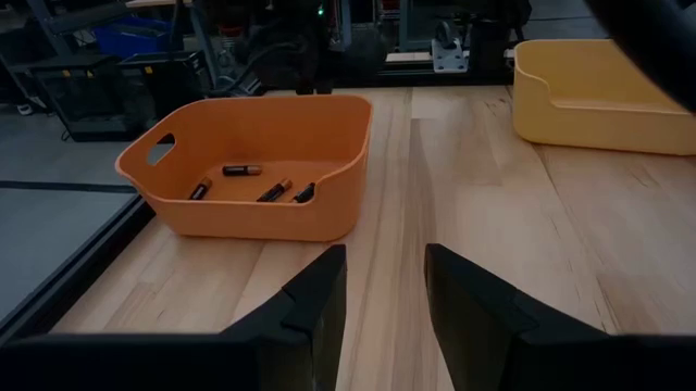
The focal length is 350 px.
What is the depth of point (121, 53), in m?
2.860
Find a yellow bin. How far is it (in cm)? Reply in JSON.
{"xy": [605, 123], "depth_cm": 34.9}
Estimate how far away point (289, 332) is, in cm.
5.7
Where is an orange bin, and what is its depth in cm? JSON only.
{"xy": [300, 135], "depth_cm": 37.5}
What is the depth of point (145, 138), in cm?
31.8
